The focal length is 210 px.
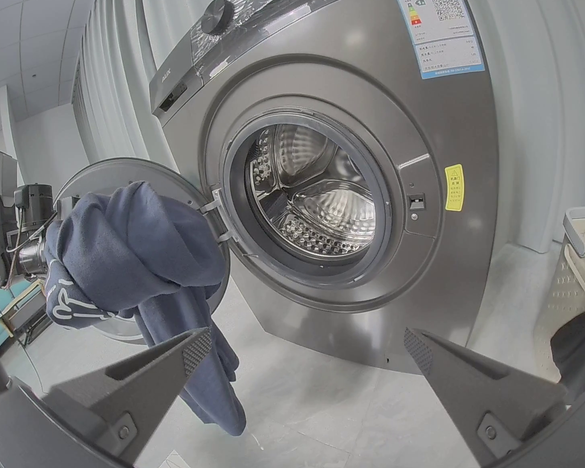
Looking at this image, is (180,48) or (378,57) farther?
(180,48)

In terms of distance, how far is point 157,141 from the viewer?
3.948 feet

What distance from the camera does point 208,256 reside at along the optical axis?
20.4 centimetres

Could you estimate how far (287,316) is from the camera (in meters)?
0.549

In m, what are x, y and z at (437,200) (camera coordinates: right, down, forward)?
(0.176, -0.039, 0.218)

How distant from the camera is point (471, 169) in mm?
177

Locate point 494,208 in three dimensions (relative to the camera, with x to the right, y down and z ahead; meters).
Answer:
(0.234, -0.027, 0.180)

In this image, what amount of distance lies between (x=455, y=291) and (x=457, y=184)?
16.8 cm

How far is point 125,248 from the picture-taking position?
6.45 inches

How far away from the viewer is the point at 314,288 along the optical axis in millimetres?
440

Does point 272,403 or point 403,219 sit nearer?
point 403,219

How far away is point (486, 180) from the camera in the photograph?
0.564 ft

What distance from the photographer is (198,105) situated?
1.079 ft

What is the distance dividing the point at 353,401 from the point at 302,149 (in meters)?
0.719

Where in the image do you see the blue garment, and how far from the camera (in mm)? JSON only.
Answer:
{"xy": [134, 255], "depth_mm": 167}

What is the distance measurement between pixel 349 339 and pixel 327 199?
41.2 centimetres

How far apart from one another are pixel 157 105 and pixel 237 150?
0.252 meters

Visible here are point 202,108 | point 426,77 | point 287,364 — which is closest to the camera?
point 426,77
